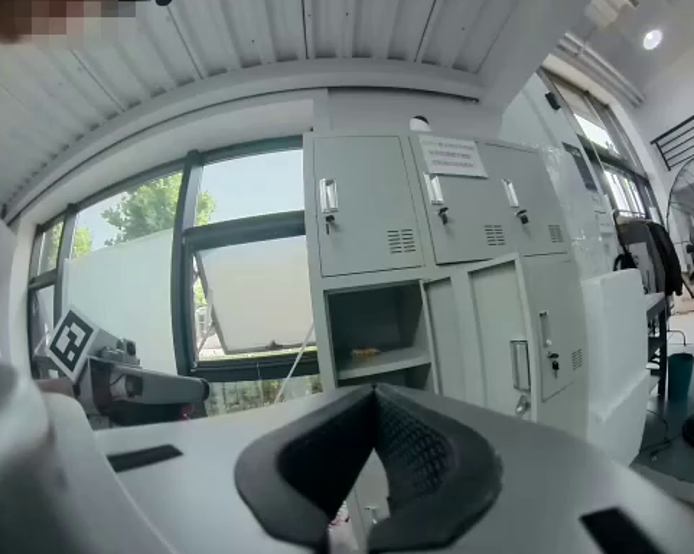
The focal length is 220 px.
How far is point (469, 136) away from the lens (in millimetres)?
608

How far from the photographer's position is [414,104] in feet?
3.997

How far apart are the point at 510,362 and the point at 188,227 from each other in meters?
1.773

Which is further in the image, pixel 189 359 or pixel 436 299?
pixel 189 359

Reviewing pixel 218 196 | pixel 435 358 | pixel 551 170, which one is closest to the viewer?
pixel 435 358

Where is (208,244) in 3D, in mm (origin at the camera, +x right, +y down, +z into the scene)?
(-911, -212, 1335)

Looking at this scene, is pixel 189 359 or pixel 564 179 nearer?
pixel 564 179

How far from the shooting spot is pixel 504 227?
0.551 metres

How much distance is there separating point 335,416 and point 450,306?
1.418 ft

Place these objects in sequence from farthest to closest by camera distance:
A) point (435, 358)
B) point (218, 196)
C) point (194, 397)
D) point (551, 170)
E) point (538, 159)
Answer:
1. point (218, 196)
2. point (551, 170)
3. point (538, 159)
4. point (435, 358)
5. point (194, 397)

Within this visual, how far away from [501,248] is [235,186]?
168.3cm

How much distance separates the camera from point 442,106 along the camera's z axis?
122.4 cm

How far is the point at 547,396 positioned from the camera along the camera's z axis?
1.501 ft

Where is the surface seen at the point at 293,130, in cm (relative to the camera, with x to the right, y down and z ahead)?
(-40.8, -105.0, 141.2)

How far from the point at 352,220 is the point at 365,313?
18.34 inches

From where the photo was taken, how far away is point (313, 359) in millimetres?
1149

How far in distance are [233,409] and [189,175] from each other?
159.9 centimetres

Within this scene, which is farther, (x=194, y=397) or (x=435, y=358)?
(x=435, y=358)

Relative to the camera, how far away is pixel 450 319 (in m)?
0.447

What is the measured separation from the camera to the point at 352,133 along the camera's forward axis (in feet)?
1.957

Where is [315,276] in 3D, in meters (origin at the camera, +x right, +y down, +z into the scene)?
(-0.077, -0.002, 0.526)

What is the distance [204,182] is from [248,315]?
1.067m

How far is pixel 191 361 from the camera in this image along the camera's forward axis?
45.61 inches
